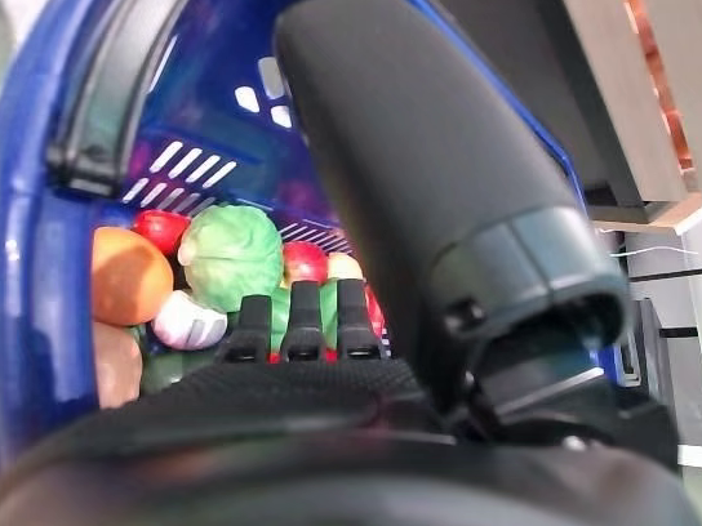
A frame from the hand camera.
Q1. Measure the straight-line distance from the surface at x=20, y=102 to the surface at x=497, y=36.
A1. 17.7 inches

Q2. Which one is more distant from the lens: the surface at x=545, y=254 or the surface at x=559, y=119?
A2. the surface at x=559, y=119

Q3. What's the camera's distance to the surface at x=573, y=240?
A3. 2.1 inches

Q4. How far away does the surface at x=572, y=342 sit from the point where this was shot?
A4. 2.4 inches

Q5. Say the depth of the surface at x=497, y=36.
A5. 16.2 inches

